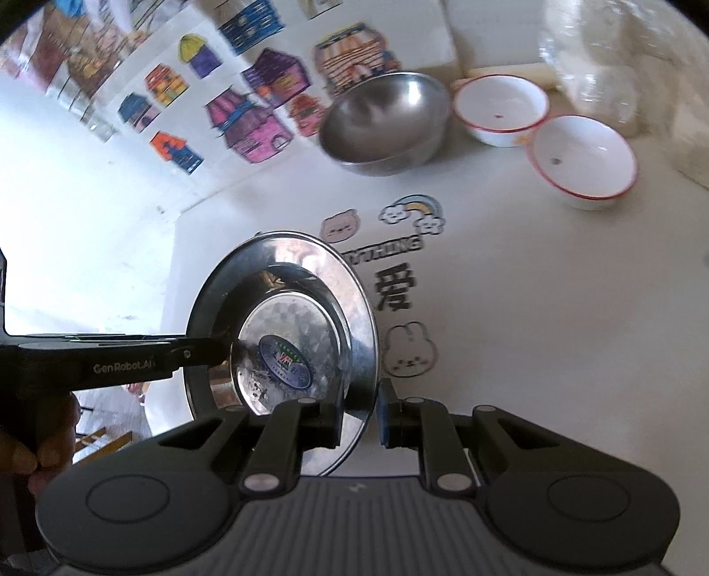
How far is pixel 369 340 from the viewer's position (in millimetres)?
151

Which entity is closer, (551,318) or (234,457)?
(234,457)

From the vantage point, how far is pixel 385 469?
219mm

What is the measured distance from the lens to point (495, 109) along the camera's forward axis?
0.872 feet

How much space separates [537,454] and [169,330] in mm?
436

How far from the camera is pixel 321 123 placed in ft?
0.966

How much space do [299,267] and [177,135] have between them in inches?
11.93

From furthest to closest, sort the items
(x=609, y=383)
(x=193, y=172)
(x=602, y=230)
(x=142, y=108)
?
(x=193, y=172)
(x=142, y=108)
(x=602, y=230)
(x=609, y=383)

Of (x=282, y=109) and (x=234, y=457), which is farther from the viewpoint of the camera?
(x=282, y=109)

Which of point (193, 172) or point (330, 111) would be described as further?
point (193, 172)

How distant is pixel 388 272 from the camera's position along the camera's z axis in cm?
27.2

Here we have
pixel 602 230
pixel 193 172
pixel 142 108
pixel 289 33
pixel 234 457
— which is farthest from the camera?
pixel 193 172

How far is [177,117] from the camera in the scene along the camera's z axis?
0.987ft

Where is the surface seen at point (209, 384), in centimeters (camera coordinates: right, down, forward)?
(-10.0, 5.5, 20.1)

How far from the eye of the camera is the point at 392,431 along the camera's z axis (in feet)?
0.297

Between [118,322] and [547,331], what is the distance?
1173mm

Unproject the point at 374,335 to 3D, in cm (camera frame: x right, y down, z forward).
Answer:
(0.7, 1.5, 14.9)

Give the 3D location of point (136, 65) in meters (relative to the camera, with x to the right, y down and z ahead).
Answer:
(-0.236, -0.252, 0.216)

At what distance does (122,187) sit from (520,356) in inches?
21.62

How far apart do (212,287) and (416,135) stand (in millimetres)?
215

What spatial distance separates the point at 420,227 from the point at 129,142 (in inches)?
15.06

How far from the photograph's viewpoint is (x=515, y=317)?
8.49 inches

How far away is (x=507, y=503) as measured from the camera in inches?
1.79
